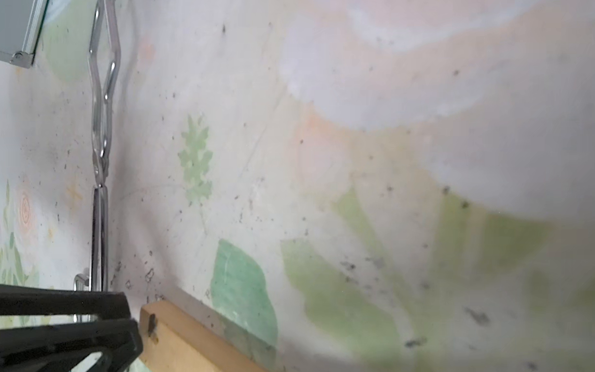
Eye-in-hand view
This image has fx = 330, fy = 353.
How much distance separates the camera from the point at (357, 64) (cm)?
9.8 cm

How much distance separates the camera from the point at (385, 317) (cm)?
8.9 cm

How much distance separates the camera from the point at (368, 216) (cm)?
9.3 cm

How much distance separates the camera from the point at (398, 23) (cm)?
9.4 cm

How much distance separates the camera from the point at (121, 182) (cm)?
17.0 cm

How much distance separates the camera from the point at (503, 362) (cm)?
7.5 cm

